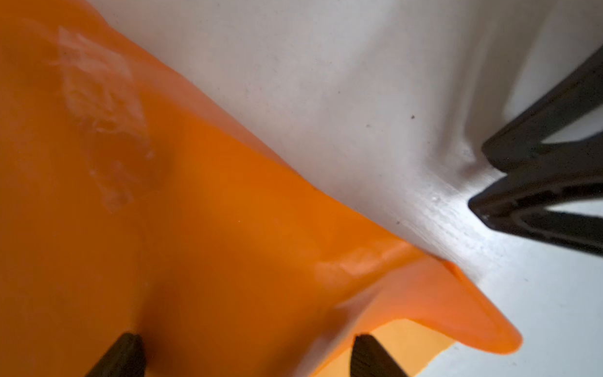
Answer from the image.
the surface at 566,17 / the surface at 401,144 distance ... 3 in
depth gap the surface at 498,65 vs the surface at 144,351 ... 2 in
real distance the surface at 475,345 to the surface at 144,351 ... 6 in
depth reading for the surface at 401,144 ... 6 in
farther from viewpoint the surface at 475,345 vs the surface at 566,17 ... the surface at 475,345
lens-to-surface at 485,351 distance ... 6 in
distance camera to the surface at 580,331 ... 6 in
